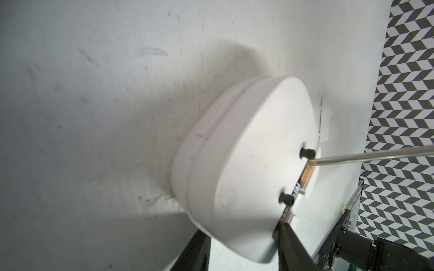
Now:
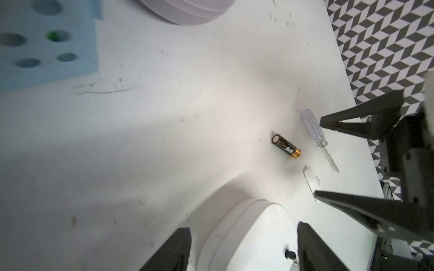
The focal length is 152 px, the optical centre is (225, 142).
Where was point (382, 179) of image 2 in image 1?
[360, 175]
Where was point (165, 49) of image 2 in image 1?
out of view
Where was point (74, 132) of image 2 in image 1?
out of view
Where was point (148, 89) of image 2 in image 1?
out of view
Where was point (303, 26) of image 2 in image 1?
out of view
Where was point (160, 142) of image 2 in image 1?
out of view
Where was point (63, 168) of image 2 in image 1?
out of view
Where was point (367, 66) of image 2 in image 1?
[405, 56]
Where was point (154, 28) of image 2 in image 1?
out of view
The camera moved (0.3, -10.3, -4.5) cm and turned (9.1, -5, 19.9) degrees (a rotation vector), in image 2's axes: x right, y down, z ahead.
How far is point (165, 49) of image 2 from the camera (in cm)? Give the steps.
In image 1: out of view, so can't triangulate
Depth by eye ~ 14.2 cm
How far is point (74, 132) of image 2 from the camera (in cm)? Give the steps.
In image 1: out of view, so can't triangulate
Depth by eye ~ 9.7 cm
